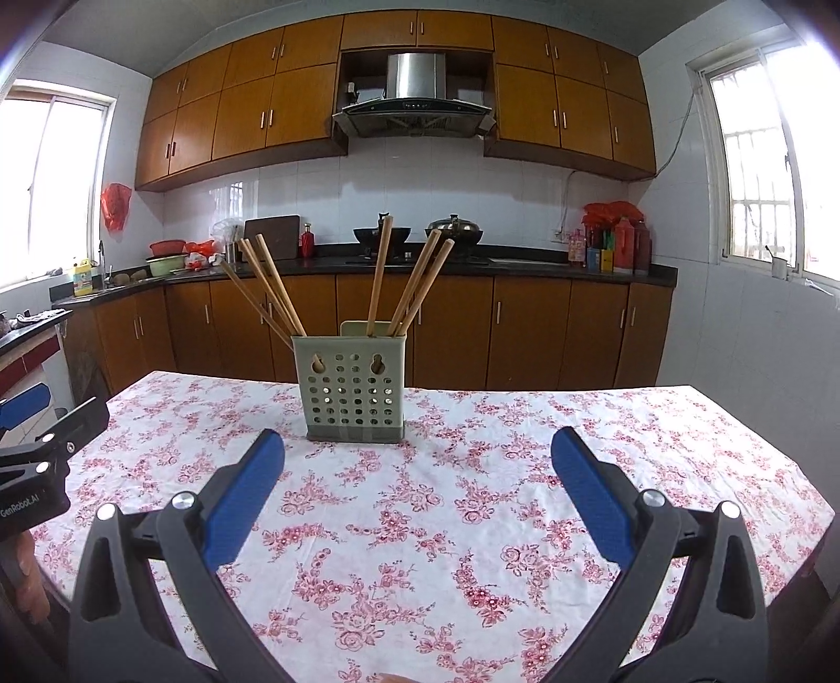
**Question:** Can I get the width of the utensil holder near <354, 404>?
A) 123 mm B) 65 mm C) 235 mm
**Answer:** A

**Question:** Find the distance between the chopstick near <433, 238> and the camera.
A) 863 mm B) 285 mm C) 496 mm D) 164 mm
**Answer:** B

**Question:** Camera-to-pink floral cloth range?
A) 406 mm B) 225 mm C) 1315 mm D) 730 mm
**Answer:** B

**Question:** Depth to the utensil holder near <354, 404>, please.
A) 77 mm B) 169 mm C) 35 mm D) 369 mm
**Answer:** D

